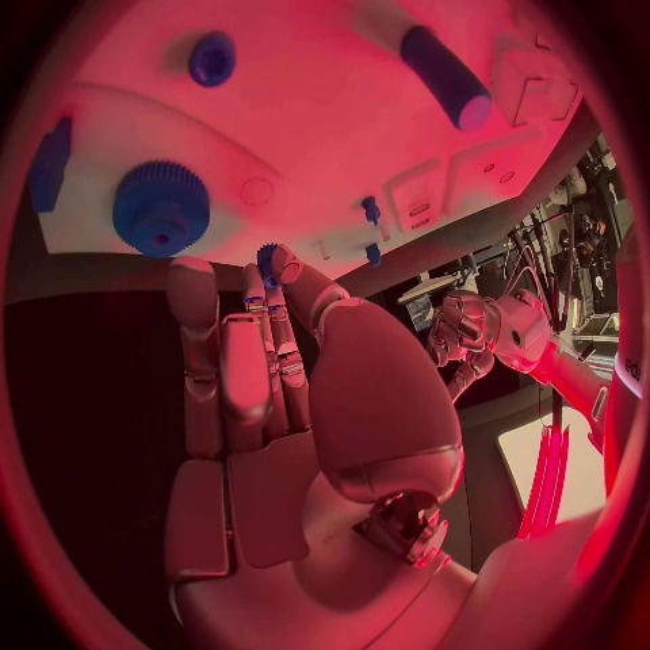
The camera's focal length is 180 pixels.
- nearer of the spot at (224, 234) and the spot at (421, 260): the spot at (224, 234)
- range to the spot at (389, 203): 16.2 centimeters
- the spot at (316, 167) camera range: 9.6 centimeters
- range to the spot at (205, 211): 8.6 centimeters
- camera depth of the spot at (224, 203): 10.2 centimeters
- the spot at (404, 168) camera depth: 11.8 centimeters
